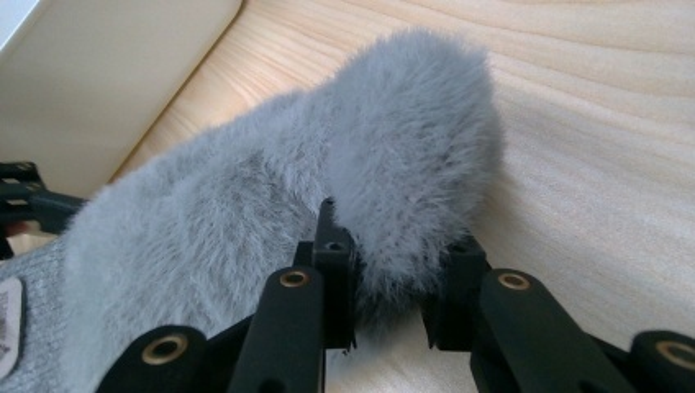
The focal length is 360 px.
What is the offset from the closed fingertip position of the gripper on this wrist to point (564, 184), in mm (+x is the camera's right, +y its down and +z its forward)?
(62, -11, 3)

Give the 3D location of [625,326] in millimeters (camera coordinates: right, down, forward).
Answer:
(74, 35, 94)

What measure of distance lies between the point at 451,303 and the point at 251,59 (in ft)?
0.75

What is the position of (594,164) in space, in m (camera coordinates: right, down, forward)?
(0.079, -0.010, 0.113)

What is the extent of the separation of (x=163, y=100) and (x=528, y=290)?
285 millimetres

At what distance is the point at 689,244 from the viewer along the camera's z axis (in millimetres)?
94

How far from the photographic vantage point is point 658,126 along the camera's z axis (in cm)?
10.8

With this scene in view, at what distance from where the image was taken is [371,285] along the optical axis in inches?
3.19

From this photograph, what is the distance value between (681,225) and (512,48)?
3.44 inches

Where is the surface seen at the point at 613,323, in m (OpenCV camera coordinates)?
(0.072, 0.034, 0.095)

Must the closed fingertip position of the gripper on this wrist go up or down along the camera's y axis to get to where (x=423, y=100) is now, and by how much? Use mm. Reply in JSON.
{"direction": "up", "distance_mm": 29}

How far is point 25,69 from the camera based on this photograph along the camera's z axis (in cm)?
20.6

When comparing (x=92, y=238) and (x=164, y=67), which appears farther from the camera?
(x=164, y=67)

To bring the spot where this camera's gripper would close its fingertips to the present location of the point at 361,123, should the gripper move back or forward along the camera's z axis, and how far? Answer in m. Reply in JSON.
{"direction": "back", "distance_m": 0.023}

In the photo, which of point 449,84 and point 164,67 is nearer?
point 449,84

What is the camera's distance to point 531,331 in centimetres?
5.6

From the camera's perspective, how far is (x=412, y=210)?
7.8 centimetres

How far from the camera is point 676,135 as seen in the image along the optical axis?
0.344 ft

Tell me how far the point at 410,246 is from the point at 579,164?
0.07m

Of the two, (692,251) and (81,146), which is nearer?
(692,251)

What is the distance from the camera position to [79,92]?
23.0 cm

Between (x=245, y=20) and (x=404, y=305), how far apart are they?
0.27m

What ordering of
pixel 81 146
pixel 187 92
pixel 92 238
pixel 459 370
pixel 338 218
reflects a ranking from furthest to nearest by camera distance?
pixel 187 92
pixel 81 146
pixel 92 238
pixel 459 370
pixel 338 218

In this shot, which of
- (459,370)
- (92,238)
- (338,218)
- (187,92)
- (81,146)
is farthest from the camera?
(187,92)

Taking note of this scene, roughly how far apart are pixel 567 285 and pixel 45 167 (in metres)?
0.31

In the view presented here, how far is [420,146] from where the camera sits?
0.08 m

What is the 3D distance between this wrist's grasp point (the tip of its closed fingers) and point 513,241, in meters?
0.05
